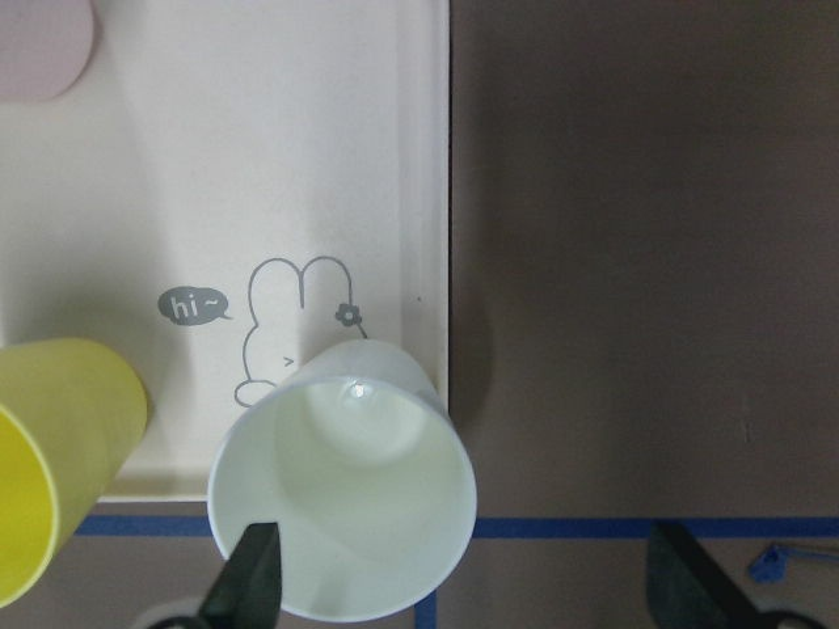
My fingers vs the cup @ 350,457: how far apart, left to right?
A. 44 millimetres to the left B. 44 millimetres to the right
A.
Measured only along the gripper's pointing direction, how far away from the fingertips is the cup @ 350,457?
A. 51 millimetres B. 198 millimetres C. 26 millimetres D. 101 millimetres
D.
